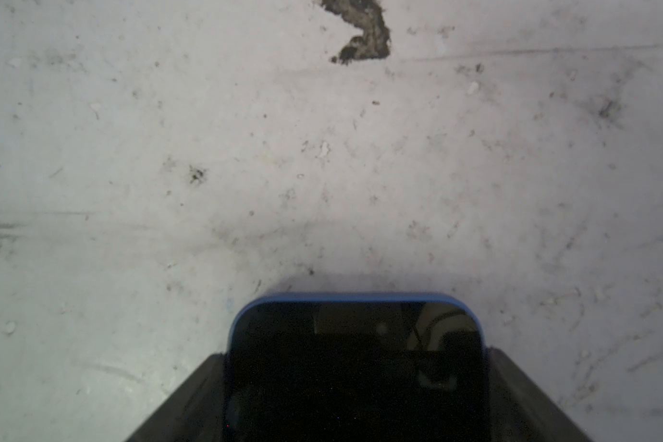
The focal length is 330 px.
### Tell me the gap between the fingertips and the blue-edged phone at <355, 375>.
about 0.006 metres

